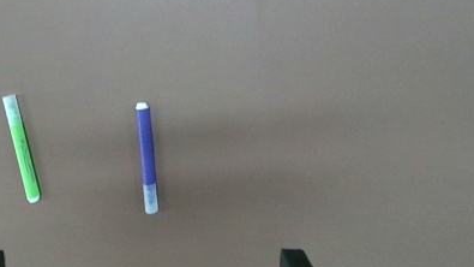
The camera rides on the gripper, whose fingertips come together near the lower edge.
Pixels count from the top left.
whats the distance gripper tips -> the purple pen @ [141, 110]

0.38 m

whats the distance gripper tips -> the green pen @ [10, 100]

0.43 m

